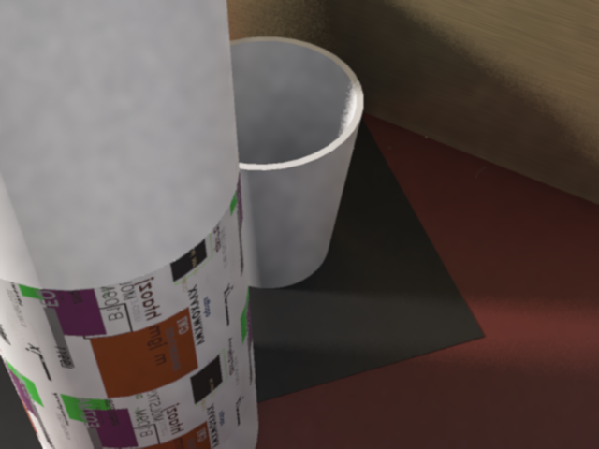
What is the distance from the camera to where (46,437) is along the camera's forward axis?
0.328 m

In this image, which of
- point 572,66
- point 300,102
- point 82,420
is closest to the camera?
point 82,420

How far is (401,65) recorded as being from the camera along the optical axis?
458mm

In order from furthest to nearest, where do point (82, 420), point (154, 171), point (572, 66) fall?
point (572, 66)
point (82, 420)
point (154, 171)

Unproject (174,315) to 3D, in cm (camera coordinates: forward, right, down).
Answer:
(26.9, -3.6, 2.7)

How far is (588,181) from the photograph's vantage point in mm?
460

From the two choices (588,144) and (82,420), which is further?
(588,144)

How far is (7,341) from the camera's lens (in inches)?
11.05

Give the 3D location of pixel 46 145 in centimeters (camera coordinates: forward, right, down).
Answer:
(20.6, -5.7, -1.8)

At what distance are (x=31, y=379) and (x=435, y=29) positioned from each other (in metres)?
0.235

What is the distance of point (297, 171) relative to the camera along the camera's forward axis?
1.203ft

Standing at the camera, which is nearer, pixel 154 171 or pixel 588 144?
pixel 154 171

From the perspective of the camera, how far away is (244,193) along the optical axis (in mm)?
376

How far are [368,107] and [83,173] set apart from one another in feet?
1.037

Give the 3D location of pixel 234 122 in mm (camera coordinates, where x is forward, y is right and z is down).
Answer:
(258, -18, -29)

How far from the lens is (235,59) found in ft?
1.372

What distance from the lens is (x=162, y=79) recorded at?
8.21 inches

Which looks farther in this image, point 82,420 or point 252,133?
point 252,133

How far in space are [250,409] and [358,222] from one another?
140mm

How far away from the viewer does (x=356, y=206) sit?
475 millimetres

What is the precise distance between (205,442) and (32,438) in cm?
9.8

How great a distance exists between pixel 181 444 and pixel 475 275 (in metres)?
0.185

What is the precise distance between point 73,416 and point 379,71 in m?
0.251
